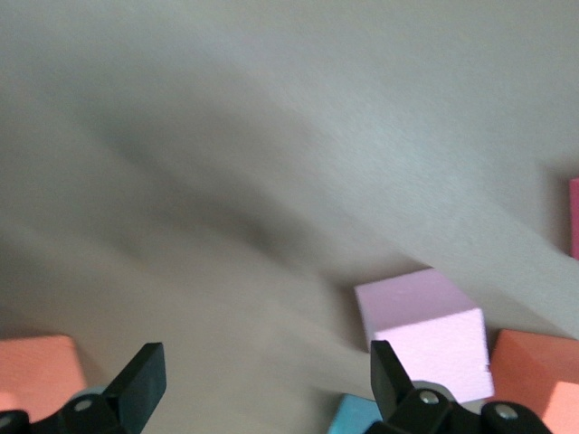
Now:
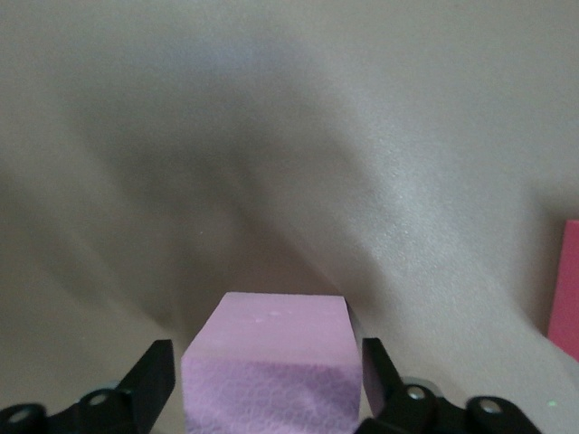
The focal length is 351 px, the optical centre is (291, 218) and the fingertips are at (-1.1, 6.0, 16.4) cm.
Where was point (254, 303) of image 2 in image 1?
[382, 289]
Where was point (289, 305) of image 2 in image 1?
[405, 283]
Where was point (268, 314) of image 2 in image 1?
[397, 293]
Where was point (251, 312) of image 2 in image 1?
[386, 295]
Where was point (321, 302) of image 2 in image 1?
[424, 275]
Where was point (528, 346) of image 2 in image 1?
[561, 266]
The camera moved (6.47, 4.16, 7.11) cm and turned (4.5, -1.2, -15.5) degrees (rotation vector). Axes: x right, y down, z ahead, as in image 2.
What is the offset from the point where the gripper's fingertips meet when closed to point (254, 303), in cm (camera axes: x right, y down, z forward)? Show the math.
Match in image 1: (382, 289)
Lens distortion: small
Without the rotation = (382, 289) rotated by (-4.5, 1.2, 15.5) degrees = (365, 342)
Shift in x = 365 - 254 = 111 px
Pixels from centre = 365 - 291 = 74 px
Depth = (focal length * move right - pixels from centre * move ahead) / shift = (351 * 6.47 - 74 * 7.11) / 111 = (2270.97 - 526.14) / 111 = 1744.83 / 111 = 15.7 cm
Right of the camera = (x - centre x) * depth / focal length = (254 - 291) * 15.7 / 351 = -1.7 cm
Down from the camera = (y - centre y) * depth / focal length = (303 - 218) * 15.7 / 351 = 3.8 cm
Offset = (right, down, depth) - fingertips = (-1.7, 3.8, 15.7) - (-1.1, 6.0, 16.4) = (-0.6, -2.2, -0.7) cm
Is that point where the fingertips would close? no
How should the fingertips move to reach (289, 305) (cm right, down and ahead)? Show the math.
Match in image 1: (405, 283)
Lens distortion: small
Without the rotation = (405, 283) rotated by (-4.5, 1.2, 15.5) degrees = (390, 342)
Shift in x = 390 - 289 = 101 px
Pixels from centre = 390 - 291 = 99 px
Depth = (focal length * move right - pixels from centre * move ahead) / shift = (351 * 6.47 - 99 * 7.11) / 101 = (2270.97 - 703.89) / 101 = 1567.08 / 101 = 15.5 cm
Right of the camera = (x - centre x) * depth / focal length = (289 - 291) * 15.5 / 351 = -0.1 cm
Down from the camera = (y - centre y) * depth / focal length = (305 - 218) * 15.5 / 351 = 3.8 cm
Offset = (right, down, depth) - fingertips = (-0.1, 3.8, 15.5) - (-1.1, 6.0, 16.4) = (1.0, -2.2, -0.9) cm
Is that point where the fingertips would close? no
